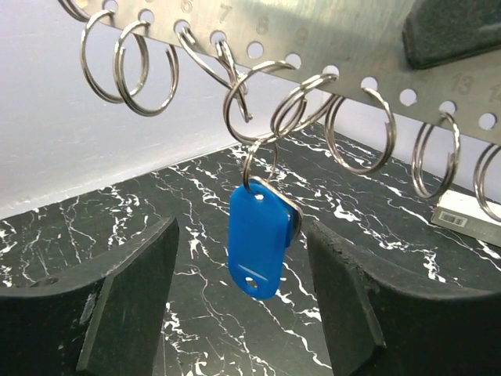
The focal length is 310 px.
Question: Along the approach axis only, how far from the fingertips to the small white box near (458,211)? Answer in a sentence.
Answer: Depth-wise, along the approach, the small white box near (458,211) lies in front of the fingers by 0.173 meters.

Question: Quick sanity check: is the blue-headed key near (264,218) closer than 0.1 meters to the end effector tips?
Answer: yes

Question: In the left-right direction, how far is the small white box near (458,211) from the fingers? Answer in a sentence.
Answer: The sideways correction needed to align the end effector with the small white box near (458,211) is 0.302 meters to the right.

